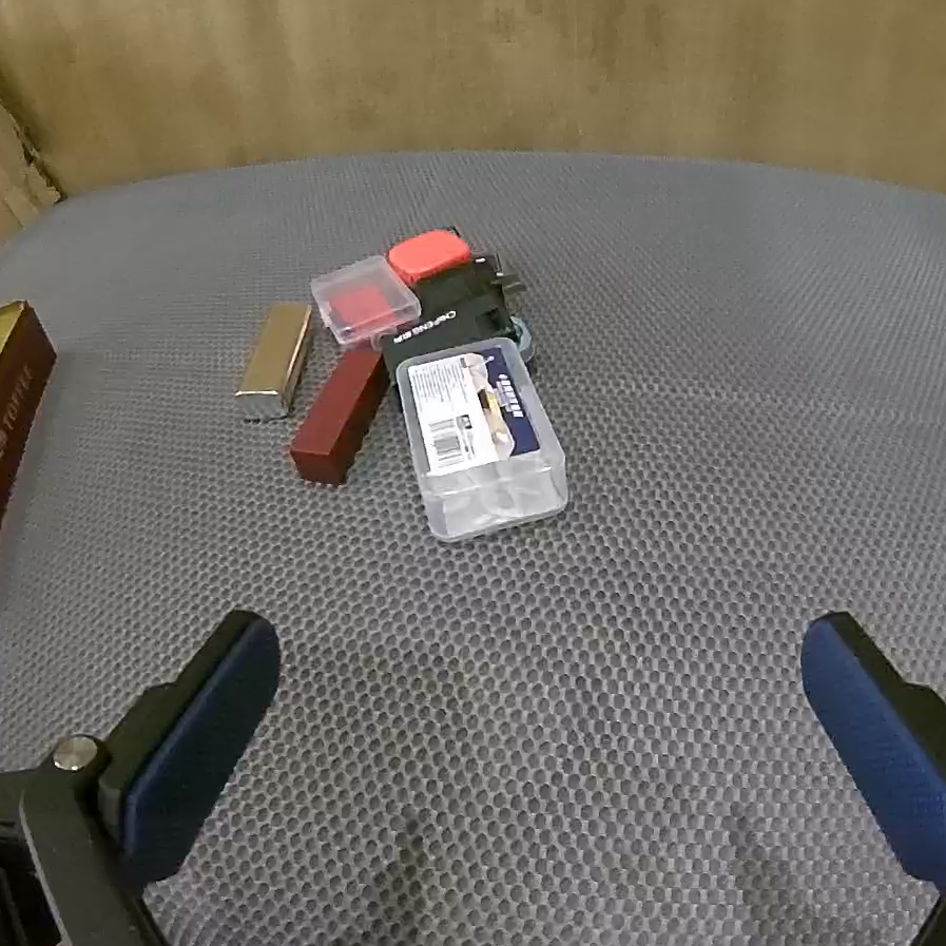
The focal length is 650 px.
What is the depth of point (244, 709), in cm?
9.0
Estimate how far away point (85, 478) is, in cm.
29.2
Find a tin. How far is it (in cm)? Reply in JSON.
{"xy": [1, 433], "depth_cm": 29.3}
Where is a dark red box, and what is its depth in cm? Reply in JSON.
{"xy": [339, 418], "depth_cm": 29.3}
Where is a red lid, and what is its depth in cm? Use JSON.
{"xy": [428, 256], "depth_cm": 38.4}
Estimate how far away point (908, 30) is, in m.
0.420
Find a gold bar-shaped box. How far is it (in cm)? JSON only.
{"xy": [275, 365], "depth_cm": 33.1}
